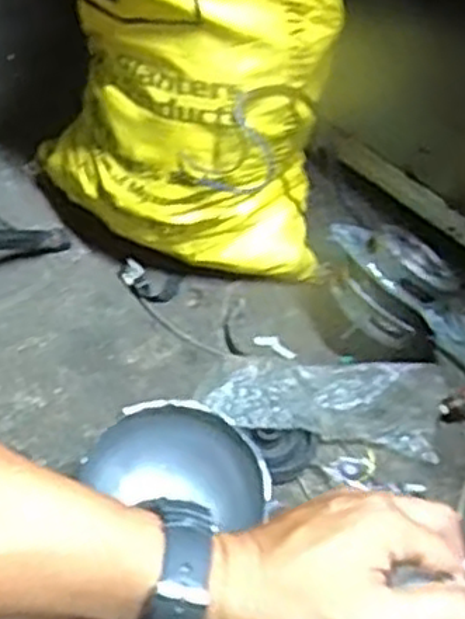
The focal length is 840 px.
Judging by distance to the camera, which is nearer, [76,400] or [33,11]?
[76,400]

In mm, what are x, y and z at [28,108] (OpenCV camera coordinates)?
(-324, -319, 1290)

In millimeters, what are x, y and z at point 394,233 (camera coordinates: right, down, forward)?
(177, -85, 932)

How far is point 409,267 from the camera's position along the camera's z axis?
35.21 inches

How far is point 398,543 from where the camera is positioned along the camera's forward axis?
39.0 centimetres

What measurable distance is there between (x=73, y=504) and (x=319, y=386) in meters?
0.56

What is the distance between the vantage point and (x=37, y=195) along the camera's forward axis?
1.11m

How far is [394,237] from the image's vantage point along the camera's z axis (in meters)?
0.93

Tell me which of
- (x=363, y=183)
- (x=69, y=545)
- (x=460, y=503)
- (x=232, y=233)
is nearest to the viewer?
(x=69, y=545)

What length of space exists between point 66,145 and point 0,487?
74.4 cm

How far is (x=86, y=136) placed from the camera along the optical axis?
98.8 centimetres

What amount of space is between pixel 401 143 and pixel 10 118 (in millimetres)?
624

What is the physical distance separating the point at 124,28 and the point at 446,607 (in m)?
0.67

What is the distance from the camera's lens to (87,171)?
1.00m

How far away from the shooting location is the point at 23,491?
351 millimetres

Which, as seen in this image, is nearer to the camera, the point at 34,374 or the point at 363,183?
the point at 34,374

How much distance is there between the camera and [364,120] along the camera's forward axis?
105.9 centimetres

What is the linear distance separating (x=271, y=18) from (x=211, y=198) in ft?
0.69

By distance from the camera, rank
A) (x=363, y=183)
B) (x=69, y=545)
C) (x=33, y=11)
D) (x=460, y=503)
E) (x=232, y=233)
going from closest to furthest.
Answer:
1. (x=69, y=545)
2. (x=460, y=503)
3. (x=232, y=233)
4. (x=363, y=183)
5. (x=33, y=11)

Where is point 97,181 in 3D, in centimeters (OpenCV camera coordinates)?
(-16.1, -15.3, 98.2)

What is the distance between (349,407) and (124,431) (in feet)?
0.77

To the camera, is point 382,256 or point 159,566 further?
point 382,256

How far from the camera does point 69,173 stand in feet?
3.32
